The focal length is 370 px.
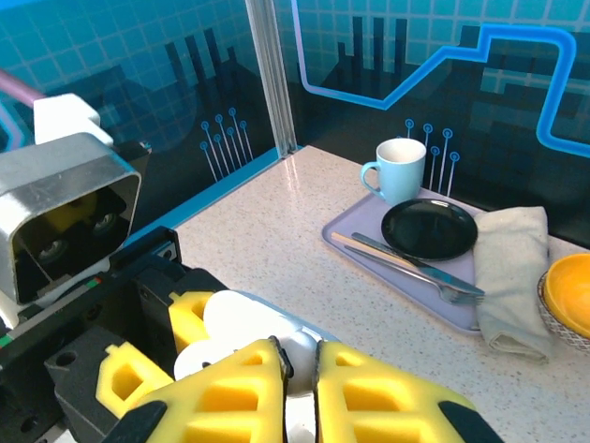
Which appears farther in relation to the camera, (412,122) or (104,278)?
(412,122)

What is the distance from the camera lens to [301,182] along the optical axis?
0.796 meters

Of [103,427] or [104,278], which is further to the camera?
[104,278]

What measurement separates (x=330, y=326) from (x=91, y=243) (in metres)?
0.431

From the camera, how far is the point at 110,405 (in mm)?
110

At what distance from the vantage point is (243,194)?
31.16 inches

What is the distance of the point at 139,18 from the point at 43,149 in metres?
0.640

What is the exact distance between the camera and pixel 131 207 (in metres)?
0.126

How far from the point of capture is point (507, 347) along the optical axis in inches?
16.83

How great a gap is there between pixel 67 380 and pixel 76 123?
0.086 metres

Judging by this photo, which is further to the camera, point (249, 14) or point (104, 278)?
point (249, 14)

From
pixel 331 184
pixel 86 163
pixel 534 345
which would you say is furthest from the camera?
pixel 331 184

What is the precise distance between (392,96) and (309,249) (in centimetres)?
31.4

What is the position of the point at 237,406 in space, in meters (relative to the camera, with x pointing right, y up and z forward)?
(-0.011, -0.037, 0.071)

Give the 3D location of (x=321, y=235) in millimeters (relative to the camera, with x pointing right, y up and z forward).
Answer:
(46, -25, 640)

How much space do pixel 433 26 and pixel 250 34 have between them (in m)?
0.393

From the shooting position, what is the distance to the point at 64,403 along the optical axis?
0.111 m

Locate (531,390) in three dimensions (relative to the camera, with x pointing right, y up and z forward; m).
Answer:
(0.269, -0.191, 0.409)

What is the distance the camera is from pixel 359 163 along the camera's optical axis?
82.0 cm

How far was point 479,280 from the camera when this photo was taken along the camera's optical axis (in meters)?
0.517

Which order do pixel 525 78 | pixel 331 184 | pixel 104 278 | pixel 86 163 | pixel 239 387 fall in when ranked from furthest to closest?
pixel 331 184
pixel 525 78
pixel 104 278
pixel 86 163
pixel 239 387

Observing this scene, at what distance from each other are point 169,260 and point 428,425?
0.135 metres

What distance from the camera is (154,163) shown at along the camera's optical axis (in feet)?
2.419
